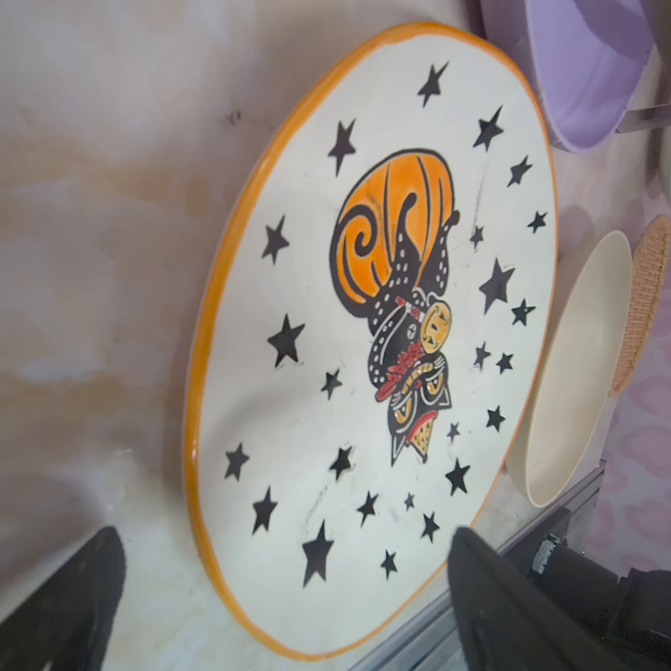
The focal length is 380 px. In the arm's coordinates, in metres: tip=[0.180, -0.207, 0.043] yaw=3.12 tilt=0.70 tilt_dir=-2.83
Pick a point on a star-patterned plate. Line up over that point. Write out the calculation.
Star-patterned plate: at (372, 327)
Going straight down, the gripper lands at: (239, 511)
Gap right in the image ≈ 0.066 m
Gap up in the image ≈ 0.039 m
Image right, in the arm's axes = (cos(yaw), sin(yaw)) = (cos(3.12), sin(3.12)) = (-1.000, 0.022)
Image up, in the arm's axes = (-sin(yaw), cos(yaw)) = (-0.022, -1.000)
Move = gap right × image right + gap up × image up = 0.066 × (-1.000, 0.022) + 0.039 × (-0.022, -1.000) = (-0.067, -0.038) m
New position = tip + move = (0.180, -0.207) + (-0.067, -0.038) = (0.113, -0.245) m
Length of the move = √((-0.067)² + (-0.038)²) = 0.077 m
Lined up already (within 0.02 m)? 0.077 ≥ 0.02, so no
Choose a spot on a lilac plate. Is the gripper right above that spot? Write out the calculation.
Lilac plate: at (577, 45)
Going straight down, the gripper lands at: (239, 511)
Gap right in the image ≈ 0.224 m
Gap up in the image ≈ 0.165 m
Image right, in the arm's axes = (cos(yaw), sin(yaw)) = (cos(3.12), sin(3.12)) = (-1.000, 0.022)
Image up, in the arm's axes = (-sin(yaw), cos(yaw)) = (-0.022, -1.000)
Move = gap right × image right + gap up × image up = 0.224 × (-1.000, 0.022) + 0.165 × (-0.022, -1.000) = (-0.228, -0.160) m
New position = tip + move = (0.180, -0.207) + (-0.228, -0.160) = (-0.048, -0.367) m
Length of the move = √((-0.228)² + (-0.160)²) = 0.279 m
Lined up (within 0.02 m)? 0.279 ≥ 0.02, so no
